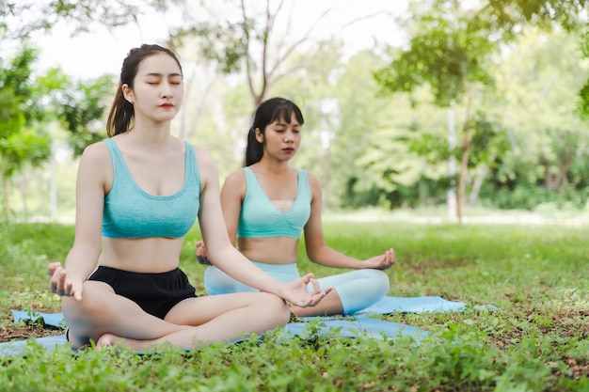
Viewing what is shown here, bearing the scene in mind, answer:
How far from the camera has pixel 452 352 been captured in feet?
8.13

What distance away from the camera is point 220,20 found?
1140cm

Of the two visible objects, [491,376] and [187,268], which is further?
[187,268]

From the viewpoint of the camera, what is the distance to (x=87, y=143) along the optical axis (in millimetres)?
13547

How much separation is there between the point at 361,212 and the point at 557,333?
28.0 m

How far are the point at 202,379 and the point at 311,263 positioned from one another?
5584 millimetres

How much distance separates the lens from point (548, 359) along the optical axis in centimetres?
284

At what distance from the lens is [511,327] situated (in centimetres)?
370

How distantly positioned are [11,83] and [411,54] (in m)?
7.14

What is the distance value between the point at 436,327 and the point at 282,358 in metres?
1.12

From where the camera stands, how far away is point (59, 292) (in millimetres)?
2736

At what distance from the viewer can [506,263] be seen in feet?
23.8

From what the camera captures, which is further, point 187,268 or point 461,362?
point 187,268

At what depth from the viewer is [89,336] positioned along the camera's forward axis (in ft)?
9.91

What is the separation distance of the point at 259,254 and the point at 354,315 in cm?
76

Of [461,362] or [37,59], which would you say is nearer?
[461,362]

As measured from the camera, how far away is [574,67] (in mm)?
30469

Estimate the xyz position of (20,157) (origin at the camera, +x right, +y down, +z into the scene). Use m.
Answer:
(-5.39, -0.76, 12.87)

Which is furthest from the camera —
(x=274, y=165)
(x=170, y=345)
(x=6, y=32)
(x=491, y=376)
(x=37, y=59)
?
(x=37, y=59)

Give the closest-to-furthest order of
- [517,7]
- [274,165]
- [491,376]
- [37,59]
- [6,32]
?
[491,376]
[274,165]
[6,32]
[517,7]
[37,59]

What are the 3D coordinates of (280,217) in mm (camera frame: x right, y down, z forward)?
(-93, 147, 4445)

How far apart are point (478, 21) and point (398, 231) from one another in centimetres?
537

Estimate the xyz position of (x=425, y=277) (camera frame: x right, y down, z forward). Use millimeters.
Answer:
(1319, 823, 6574)
